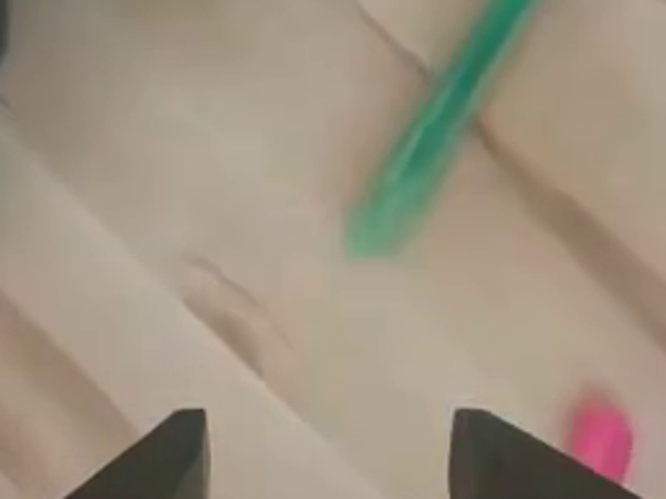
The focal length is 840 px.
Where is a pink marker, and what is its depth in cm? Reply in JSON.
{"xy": [597, 435], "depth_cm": 21.5}
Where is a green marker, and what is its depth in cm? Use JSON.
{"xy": [456, 93], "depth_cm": 20.2}
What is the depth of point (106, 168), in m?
0.238
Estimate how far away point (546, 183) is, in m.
0.205
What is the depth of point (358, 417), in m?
0.236
